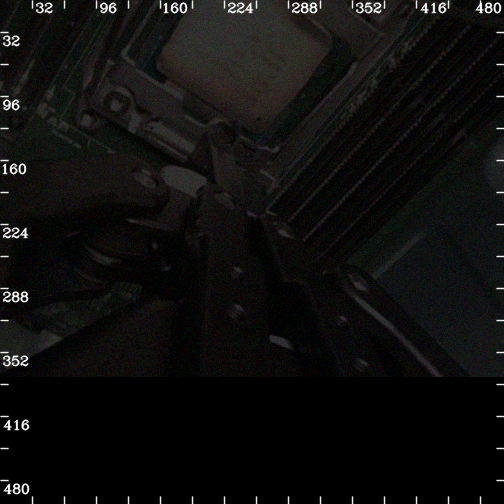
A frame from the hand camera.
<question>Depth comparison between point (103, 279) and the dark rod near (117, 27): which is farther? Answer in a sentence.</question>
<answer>Of point (103, 279) and the dark rod near (117, 27), the more remote from the camera is the dark rod near (117, 27).</answer>
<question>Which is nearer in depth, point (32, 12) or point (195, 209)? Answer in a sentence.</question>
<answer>Looking at point (32, 12) and point (195, 209), the camera sits closer to point (195, 209).</answer>
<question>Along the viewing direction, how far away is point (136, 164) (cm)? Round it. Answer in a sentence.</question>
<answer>The camera is separated from point (136, 164) by 12cm.</answer>
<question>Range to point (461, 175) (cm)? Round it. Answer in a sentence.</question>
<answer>Point (461, 175) has a depth from the camera of 20cm.</answer>
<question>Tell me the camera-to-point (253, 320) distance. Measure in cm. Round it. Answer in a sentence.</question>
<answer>Point (253, 320) sits 8cm from the camera.</answer>
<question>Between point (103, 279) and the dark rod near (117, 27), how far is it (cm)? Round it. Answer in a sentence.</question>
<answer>The 3D distance between the dark rod near (117, 27) and point (103, 279) comes to 8cm.</answer>
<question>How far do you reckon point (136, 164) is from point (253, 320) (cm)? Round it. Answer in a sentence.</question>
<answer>The distance of point (136, 164) from point (253, 320) is about 5cm.</answer>
